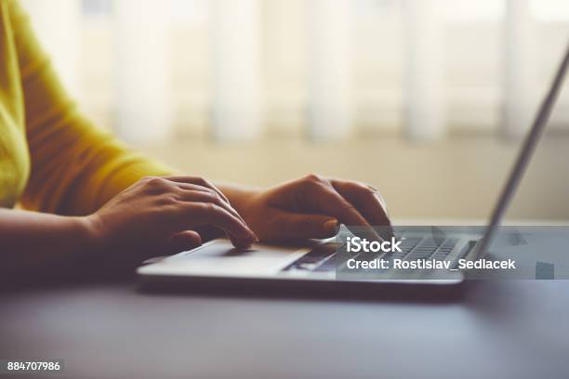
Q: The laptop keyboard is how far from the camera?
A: 28.1 inches
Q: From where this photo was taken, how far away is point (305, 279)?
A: 27.0 inches
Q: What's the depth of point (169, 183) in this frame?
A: 30.8 inches
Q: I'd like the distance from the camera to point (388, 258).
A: 27.5 inches
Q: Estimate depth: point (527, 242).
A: 31.4 inches
